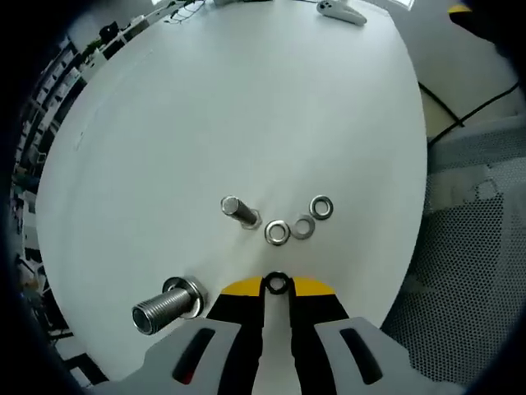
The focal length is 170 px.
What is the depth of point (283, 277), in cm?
12.5
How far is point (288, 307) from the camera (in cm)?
12.2
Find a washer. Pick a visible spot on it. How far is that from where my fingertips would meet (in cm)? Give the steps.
Where the fingertips would meet: pixel (269, 268), depth ≈ 12.4 cm
Washer: pixel (320, 216), depth ≈ 13.6 cm
Ahead = object depth - fingertip depth = 13.6 - 12.4 = 1.2 cm
Right of the fingertips ≈ 4.0 cm
Down from the fingertips ≈ -3.9 cm
Straight-line distance = √(ahead² + right² + down²) = √(1.2² + 4.0² + (-3.9)²) = 5.7 cm
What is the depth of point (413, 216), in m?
0.133
